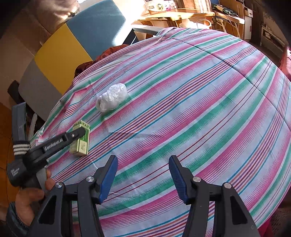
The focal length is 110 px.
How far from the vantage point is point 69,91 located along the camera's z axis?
293 mm

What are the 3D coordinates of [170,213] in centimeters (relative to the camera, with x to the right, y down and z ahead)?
(3.7, 12.0, 11.8)

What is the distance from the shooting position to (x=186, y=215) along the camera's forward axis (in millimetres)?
108

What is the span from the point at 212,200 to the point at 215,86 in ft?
0.652

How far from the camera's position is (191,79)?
200 millimetres

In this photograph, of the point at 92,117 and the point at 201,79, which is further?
the point at 92,117

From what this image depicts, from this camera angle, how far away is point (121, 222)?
0.426ft

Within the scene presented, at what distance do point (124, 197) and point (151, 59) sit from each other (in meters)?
0.333

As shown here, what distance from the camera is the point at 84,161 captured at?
20.8 centimetres

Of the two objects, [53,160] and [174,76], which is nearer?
[174,76]

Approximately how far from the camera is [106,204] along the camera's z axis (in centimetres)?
15.3

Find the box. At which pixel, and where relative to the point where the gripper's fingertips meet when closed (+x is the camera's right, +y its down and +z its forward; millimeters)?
[81, 141], offset (-127, -8, 73)

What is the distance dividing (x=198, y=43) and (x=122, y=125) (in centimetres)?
34.2

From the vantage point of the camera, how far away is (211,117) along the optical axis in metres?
0.156

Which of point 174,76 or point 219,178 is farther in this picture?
point 174,76

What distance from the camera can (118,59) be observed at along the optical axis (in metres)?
0.337

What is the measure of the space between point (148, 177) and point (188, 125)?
0.101 m

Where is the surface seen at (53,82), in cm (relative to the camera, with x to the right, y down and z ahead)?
(-70.7, -35.6, 62.2)
